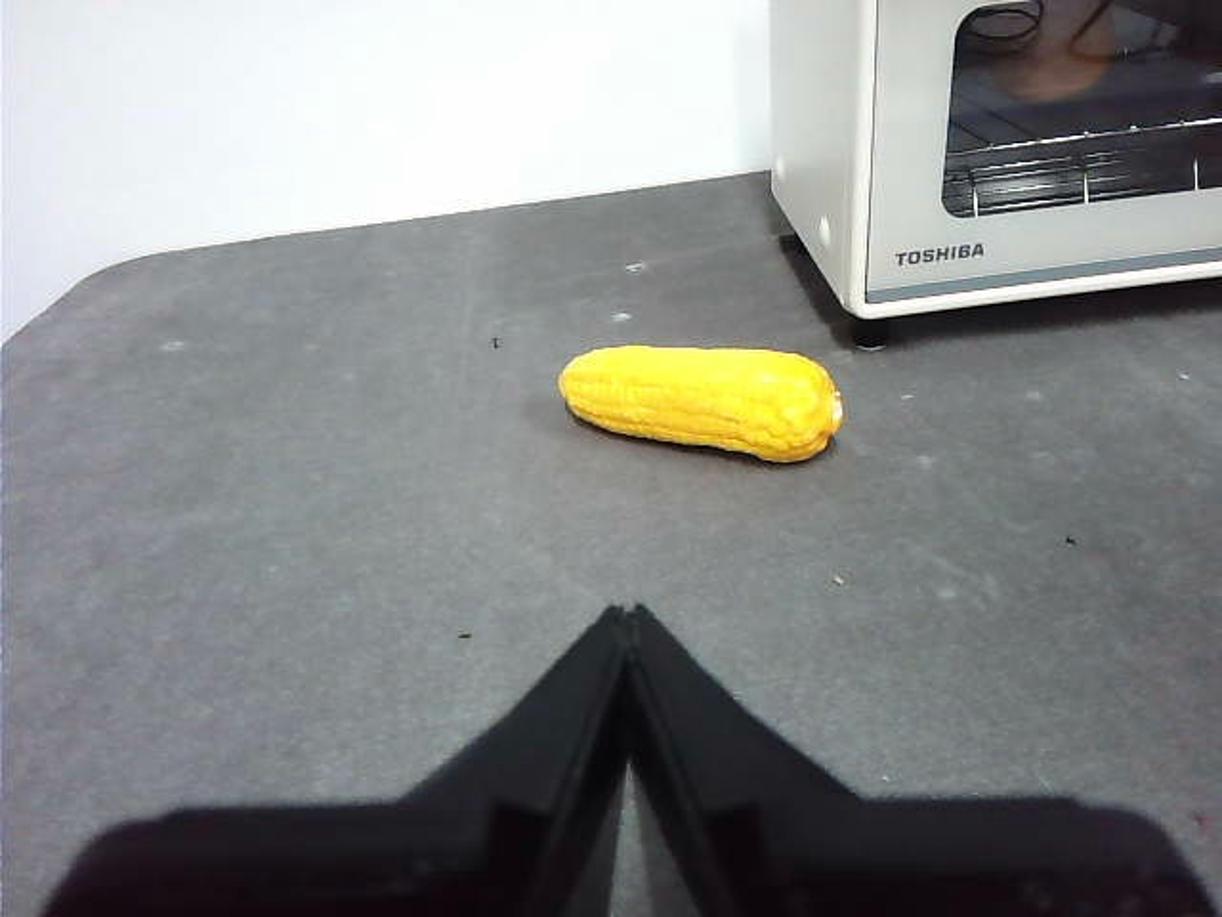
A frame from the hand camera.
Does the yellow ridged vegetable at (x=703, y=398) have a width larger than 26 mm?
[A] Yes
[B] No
[A]
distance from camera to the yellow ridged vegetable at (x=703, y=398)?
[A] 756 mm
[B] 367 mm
[B]
